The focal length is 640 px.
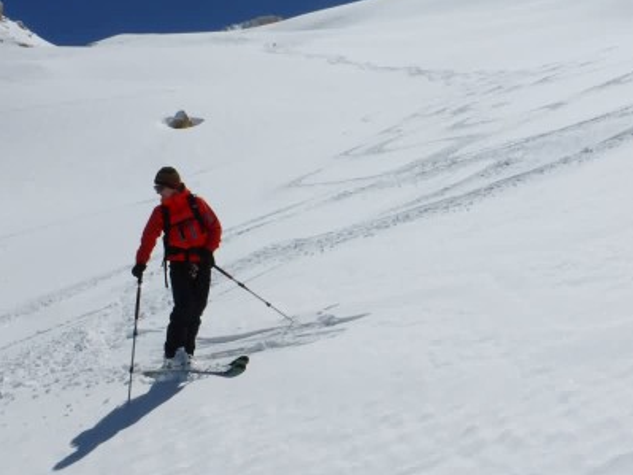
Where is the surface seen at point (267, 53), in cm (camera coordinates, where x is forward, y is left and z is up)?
(4632, 354, 1336)

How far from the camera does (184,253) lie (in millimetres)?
6389

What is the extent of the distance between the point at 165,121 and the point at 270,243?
17498 mm

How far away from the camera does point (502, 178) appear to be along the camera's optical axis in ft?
38.4

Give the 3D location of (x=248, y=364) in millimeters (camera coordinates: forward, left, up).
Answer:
(6257, 650, -1216)

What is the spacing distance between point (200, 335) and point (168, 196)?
80.0 inches

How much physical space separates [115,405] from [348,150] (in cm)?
1556

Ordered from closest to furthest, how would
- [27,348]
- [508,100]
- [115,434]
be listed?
[115,434], [27,348], [508,100]

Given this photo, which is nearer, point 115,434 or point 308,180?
point 115,434

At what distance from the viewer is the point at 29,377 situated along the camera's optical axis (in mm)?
7723

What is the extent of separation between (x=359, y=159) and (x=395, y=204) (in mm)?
6525

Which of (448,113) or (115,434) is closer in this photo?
(115,434)

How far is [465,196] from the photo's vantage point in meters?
11.2

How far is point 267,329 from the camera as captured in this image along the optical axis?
23.6 ft

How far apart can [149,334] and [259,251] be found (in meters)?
3.46

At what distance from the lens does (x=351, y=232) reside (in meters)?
10.9

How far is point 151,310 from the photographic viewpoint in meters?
9.56

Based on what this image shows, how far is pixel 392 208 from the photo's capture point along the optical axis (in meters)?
12.1

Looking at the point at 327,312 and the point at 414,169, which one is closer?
the point at 327,312

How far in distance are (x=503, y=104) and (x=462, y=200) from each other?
1200cm

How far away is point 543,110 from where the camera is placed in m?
17.7

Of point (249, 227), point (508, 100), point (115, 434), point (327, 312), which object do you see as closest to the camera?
point (115, 434)

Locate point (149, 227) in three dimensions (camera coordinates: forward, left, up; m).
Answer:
(6.24, 1.59, 0.09)
